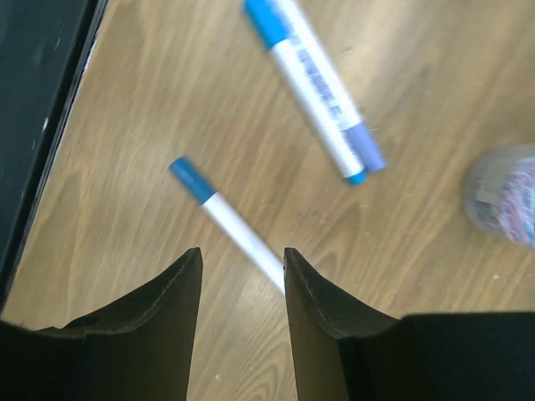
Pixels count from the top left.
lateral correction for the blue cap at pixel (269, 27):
right
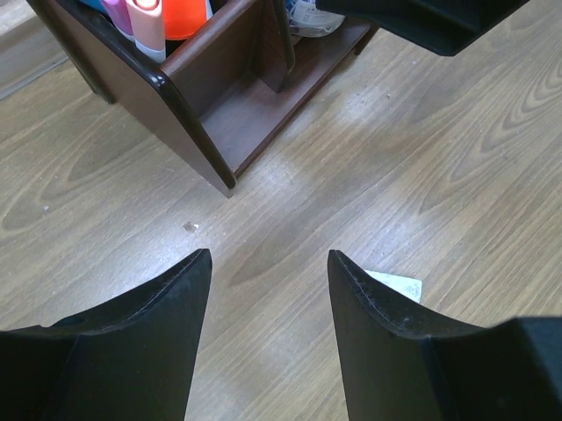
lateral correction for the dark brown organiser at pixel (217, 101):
left
